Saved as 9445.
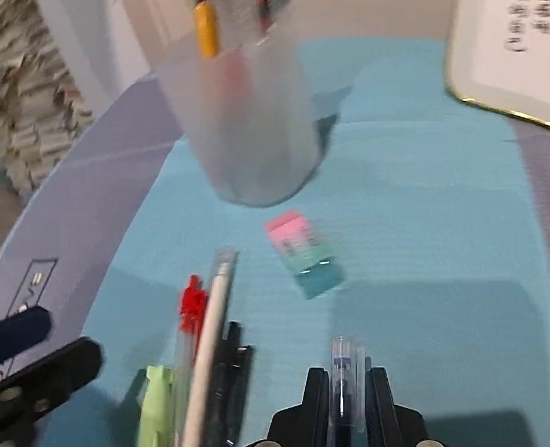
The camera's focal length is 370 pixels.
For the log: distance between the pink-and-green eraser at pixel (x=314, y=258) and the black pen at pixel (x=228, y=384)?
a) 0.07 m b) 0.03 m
a

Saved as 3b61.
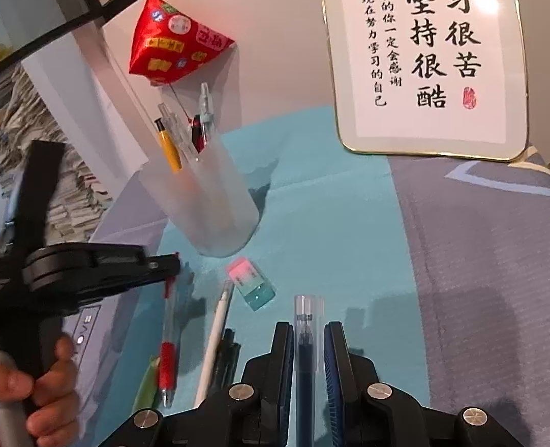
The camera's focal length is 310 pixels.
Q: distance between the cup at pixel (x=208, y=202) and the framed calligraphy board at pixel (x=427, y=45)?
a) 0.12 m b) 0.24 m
b

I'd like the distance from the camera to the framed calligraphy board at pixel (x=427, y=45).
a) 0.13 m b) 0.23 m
b

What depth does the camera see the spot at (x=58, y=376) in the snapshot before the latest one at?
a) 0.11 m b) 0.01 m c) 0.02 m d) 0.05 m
a

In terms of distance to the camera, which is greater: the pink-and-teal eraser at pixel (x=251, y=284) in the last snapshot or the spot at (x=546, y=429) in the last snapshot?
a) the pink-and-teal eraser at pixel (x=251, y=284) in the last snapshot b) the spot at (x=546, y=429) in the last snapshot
a

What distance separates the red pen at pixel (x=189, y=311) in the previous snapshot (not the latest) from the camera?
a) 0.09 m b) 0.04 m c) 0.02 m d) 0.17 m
d

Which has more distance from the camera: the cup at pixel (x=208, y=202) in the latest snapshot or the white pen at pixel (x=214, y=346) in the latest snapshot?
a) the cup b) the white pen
a

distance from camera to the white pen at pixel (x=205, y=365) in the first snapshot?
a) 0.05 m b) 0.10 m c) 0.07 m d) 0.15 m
d

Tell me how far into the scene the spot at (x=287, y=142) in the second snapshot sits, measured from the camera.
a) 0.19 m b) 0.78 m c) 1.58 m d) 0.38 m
d

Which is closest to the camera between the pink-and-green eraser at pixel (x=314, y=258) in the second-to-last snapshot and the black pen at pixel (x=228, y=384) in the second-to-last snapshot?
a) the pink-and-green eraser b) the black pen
b

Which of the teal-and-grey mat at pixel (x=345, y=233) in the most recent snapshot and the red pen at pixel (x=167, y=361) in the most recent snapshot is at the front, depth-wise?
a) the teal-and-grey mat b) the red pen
b

